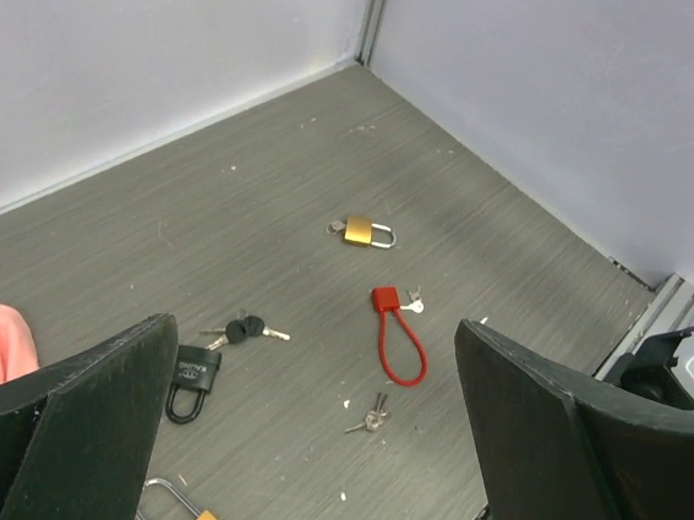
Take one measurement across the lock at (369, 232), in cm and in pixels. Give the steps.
Physical size ~ 10.5 cm
Edge pixels: (330, 223), (396, 239)
Size in the image = sqrt((396 - 330)**2 + (239 - 223)**2) = 68 px
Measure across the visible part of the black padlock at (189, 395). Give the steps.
Physical size ~ 8.9 cm
Edge pixels: (183, 423), (201, 347)
Size in the image = sqrt((201 - 183)**2 + (423 - 347)**2) = 78 px
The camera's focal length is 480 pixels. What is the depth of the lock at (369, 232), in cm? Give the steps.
Distance = focal length * physical size / size in the image = 480 * 10.5 / 68 = 74.1 cm
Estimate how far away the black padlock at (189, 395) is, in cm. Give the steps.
Distance = focal length * physical size / size in the image = 480 * 8.9 / 78 = 54.8 cm
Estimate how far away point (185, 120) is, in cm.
82.4
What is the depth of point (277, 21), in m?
0.818
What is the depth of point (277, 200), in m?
0.764
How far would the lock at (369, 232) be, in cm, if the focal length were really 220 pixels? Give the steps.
Distance = focal length * physical size / size in the image = 220 * 10.5 / 68 = 34.0 cm
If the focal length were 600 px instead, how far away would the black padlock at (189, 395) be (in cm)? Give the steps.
Distance = focal length * physical size / size in the image = 600 * 8.9 / 78 = 68.5 cm
